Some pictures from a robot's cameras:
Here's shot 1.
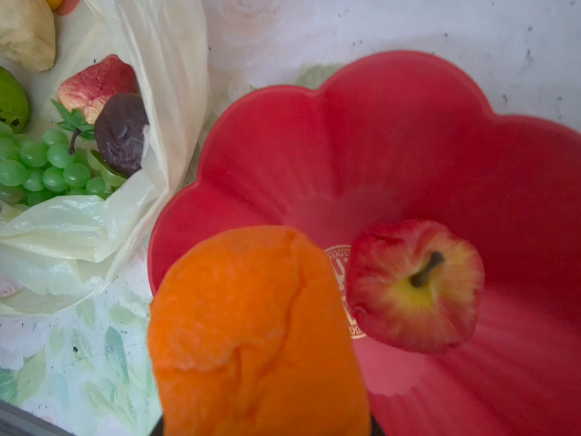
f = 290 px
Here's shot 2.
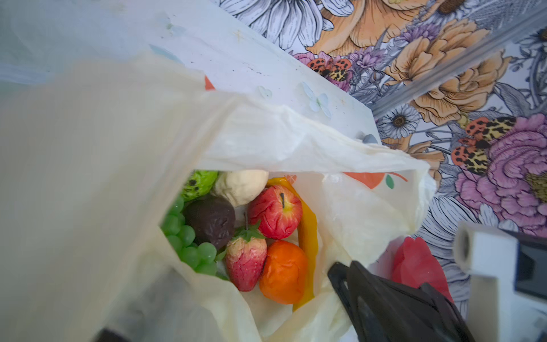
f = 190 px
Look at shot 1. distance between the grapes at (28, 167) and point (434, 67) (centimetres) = 29.2
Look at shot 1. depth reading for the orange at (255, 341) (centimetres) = 6.3
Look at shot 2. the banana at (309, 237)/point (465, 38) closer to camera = banana at (309, 237)
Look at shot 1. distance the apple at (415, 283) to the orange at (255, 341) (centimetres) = 9.8
